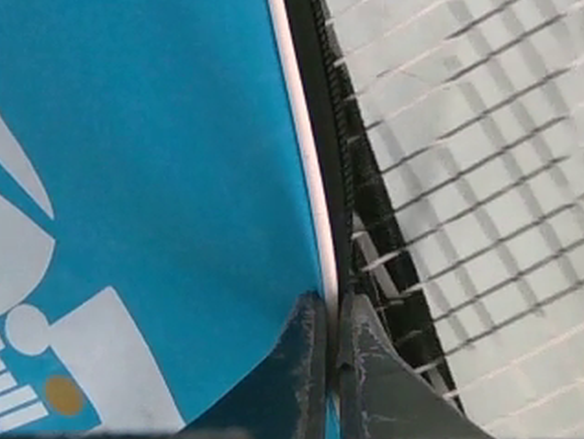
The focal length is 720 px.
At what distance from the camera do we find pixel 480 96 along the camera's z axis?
28.2cm

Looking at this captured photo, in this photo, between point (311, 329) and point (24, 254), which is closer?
point (311, 329)

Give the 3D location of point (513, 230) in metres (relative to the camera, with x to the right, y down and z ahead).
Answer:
(0.089, 0.004, 0.281)

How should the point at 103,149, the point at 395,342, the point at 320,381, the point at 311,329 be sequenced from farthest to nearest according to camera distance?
the point at 395,342
the point at 103,149
the point at 311,329
the point at 320,381

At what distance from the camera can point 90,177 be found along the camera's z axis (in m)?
0.178

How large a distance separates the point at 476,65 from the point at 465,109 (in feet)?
0.064

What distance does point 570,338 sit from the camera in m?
0.285

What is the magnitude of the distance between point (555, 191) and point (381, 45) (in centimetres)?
9.4

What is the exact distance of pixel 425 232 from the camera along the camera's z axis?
269mm

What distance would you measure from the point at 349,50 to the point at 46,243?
137mm

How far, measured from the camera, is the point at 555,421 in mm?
279

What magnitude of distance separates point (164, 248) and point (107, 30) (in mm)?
53

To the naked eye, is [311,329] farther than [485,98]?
No

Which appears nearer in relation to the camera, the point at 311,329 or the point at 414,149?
the point at 311,329

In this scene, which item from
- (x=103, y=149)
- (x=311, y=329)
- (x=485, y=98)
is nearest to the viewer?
(x=311, y=329)

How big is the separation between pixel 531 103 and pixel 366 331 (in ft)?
0.659

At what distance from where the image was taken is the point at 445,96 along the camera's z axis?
0.278 meters

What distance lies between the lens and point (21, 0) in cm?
17.5

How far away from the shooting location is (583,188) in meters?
0.292

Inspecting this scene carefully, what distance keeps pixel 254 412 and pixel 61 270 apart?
111 millimetres

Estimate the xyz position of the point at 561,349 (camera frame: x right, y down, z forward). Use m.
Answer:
(0.109, 0.053, 0.283)

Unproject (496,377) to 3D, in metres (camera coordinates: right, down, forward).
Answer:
(0.080, 0.061, 0.272)

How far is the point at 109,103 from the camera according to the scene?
17.3 cm
